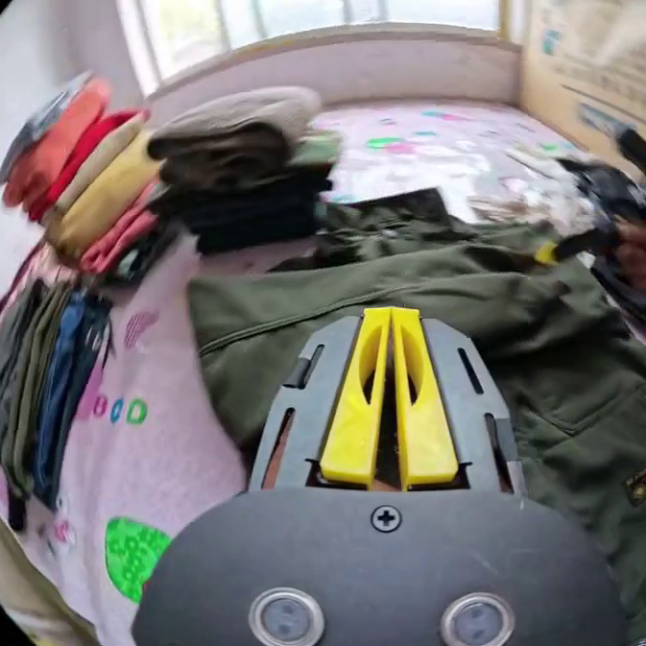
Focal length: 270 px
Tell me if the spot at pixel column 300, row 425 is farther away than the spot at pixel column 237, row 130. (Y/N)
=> N.
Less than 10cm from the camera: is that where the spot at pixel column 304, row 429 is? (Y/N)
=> Y.
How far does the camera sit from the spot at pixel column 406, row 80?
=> 129.4cm.
